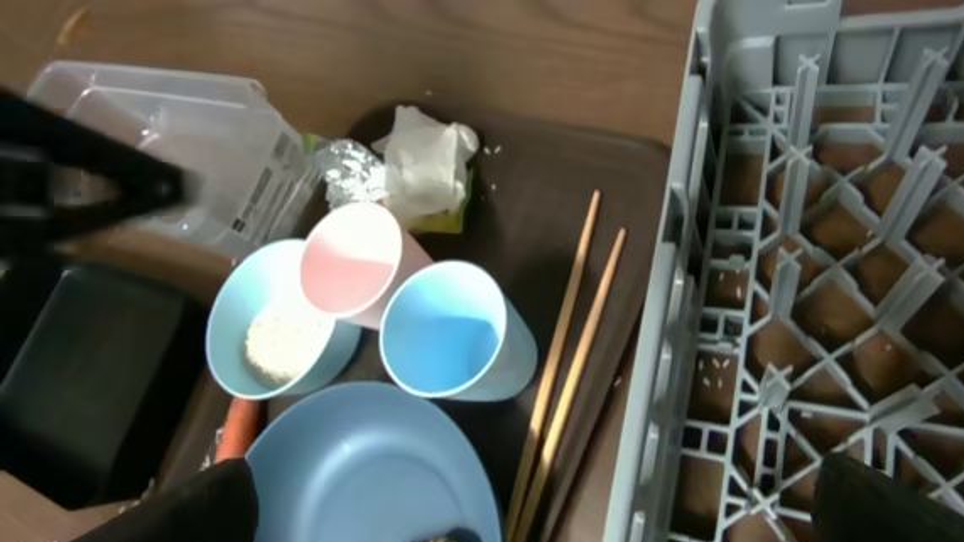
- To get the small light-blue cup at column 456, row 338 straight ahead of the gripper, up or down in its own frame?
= down
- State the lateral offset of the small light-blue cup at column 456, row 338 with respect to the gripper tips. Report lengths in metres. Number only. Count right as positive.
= -0.053
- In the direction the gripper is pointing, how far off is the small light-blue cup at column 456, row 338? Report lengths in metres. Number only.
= 0.243
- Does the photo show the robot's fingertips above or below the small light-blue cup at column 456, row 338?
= below
